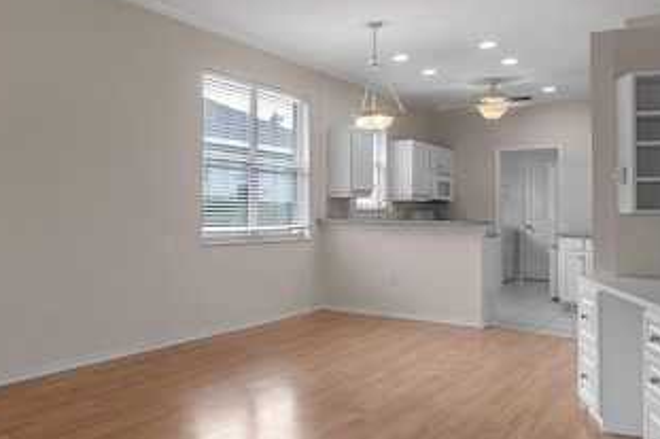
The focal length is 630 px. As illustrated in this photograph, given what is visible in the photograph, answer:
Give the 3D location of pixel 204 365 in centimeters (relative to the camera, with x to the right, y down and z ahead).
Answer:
(-99, 114, 481)

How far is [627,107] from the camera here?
386 cm

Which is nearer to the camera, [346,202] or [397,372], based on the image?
[397,372]

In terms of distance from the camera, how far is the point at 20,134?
160 inches

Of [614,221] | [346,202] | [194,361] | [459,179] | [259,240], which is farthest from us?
[459,179]

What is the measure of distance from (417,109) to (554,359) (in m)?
5.98

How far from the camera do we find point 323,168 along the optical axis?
25.9ft

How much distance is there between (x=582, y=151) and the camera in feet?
34.1

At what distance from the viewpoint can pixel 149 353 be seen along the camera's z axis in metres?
5.10

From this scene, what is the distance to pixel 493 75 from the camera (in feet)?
28.2

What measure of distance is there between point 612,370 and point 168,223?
11.2ft

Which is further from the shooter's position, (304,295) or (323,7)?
(304,295)

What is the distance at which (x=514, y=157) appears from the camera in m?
11.6

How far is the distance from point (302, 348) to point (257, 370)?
0.85 meters

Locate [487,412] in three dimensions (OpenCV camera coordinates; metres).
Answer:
(0.89, 1.15, 4.06)

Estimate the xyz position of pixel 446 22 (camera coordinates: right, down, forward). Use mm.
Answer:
(1034, -1851, 6099)

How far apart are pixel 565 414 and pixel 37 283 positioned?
3507mm

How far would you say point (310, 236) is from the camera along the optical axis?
751 cm

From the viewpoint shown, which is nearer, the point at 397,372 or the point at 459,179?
the point at 397,372

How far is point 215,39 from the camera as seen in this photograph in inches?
235

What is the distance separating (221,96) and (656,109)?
3.66 metres

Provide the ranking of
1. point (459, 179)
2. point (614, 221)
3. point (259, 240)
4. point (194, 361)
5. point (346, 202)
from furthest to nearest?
point (459, 179), point (346, 202), point (259, 240), point (194, 361), point (614, 221)

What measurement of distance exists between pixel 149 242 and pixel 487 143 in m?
7.34
